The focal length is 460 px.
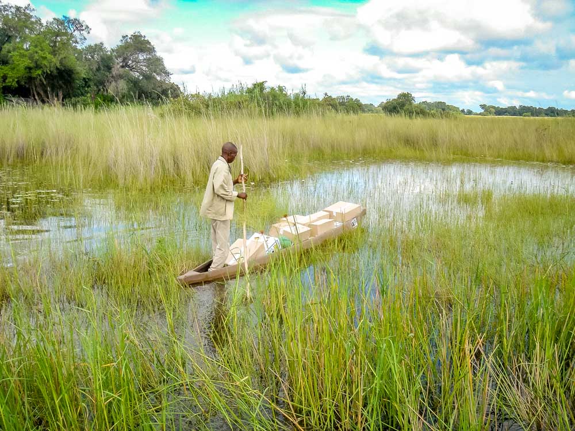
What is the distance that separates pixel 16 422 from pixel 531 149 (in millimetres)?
15801

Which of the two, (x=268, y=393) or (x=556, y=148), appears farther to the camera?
(x=556, y=148)

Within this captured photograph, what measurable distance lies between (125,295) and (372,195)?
5451 mm

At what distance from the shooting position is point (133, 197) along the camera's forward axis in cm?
856

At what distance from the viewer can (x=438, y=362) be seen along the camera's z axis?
3412 millimetres

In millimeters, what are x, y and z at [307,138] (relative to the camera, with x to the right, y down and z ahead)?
(678, -2548, 15297)

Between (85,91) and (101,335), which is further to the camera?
(85,91)

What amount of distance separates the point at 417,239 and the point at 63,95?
28093 mm

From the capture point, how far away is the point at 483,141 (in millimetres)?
15844

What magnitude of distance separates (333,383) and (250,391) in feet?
1.64

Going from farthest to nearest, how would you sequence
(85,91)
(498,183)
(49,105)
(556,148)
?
(85,91), (49,105), (556,148), (498,183)

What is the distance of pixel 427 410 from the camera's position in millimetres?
2875

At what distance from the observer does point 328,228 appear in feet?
20.8

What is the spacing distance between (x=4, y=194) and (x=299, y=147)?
27.5 ft

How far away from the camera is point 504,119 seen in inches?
738

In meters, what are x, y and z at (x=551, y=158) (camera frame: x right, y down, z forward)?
(7.99, -1.71, 13.93)

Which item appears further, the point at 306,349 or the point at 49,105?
the point at 49,105

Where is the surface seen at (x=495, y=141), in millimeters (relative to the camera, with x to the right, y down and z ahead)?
(7096, -2515, 15688)

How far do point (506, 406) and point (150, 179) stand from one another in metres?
8.15

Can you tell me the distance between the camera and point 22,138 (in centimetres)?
1296

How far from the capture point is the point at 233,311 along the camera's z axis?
307cm

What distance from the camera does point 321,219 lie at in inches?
258

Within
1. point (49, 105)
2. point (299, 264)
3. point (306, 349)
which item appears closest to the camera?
point (306, 349)
